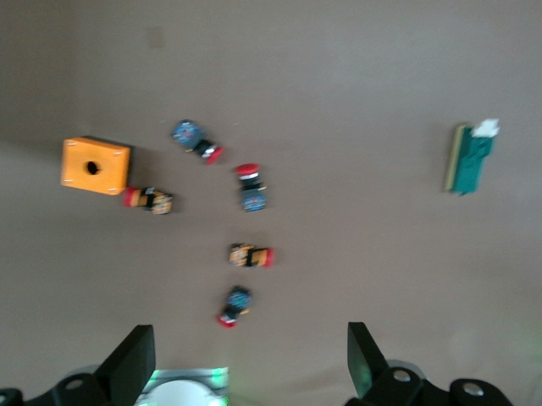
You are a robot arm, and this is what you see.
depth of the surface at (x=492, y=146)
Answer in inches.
21.9 in
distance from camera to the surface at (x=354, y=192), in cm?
60.3 cm
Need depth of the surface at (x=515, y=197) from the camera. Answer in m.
0.639 m
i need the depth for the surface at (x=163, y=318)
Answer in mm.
646 mm
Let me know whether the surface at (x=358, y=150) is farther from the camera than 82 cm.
no
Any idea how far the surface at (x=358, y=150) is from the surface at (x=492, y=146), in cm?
22.5 cm
